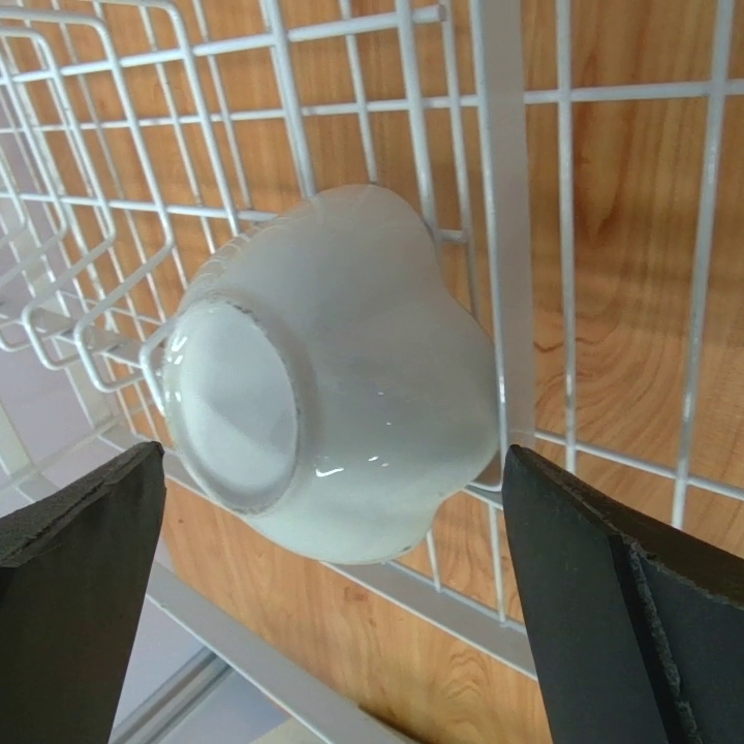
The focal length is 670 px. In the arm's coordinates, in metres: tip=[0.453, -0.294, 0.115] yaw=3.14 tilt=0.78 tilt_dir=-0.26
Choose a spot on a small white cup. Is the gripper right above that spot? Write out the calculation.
Small white cup: at (330, 383)
Going straight down, the gripper lands at: (333, 463)
Error right in the picture ≈ -0.003 m
Error up in the picture ≈ 0.020 m
Picture right, in the arm's axes = (cos(yaw), sin(yaw)) = (cos(3.14), sin(3.14)) = (-1.000, 0.002)
Picture up, in the arm's axes = (-sin(yaw), cos(yaw)) = (-0.002, -1.000)
Move = error right × picture right + error up × picture up = -0.003 × (-1.000, 0.002) + 0.020 × (-0.002, -1.000) = (0.003, -0.020) m
Goal = tip + move = (0.453, -0.294) + (0.003, -0.020) = (0.456, -0.314) m
Distance to move = √(0.003² + (-0.020)²) = 0.02022 m
Lined up (within 0.02 m)? 0.02022 ≥ 0.02, so no
